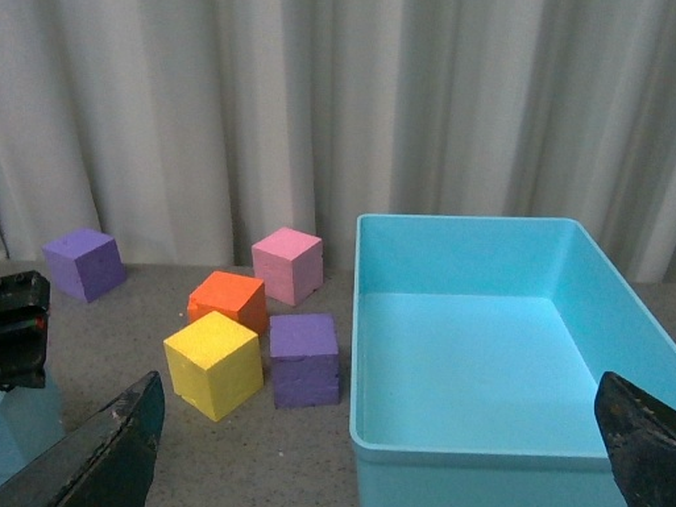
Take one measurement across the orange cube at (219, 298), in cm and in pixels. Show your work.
Actual span: about 7.6 cm
Opposite edges: (191, 293), (265, 307)
Span in pixels = sqrt((265 - 191)^2 + (307 - 293)^2) = 75 px
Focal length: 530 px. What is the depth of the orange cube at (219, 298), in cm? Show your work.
Distance from the camera = focal length * actual span / span in pixels = 530 * 7.6 / 75 = 53.7 cm
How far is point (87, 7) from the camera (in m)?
0.574
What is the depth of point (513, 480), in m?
0.320
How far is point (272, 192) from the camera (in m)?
0.660
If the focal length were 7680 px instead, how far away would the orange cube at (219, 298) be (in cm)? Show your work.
Distance from the camera = focal length * actual span / span in pixels = 7680 * 7.6 / 75 = 778.2 cm
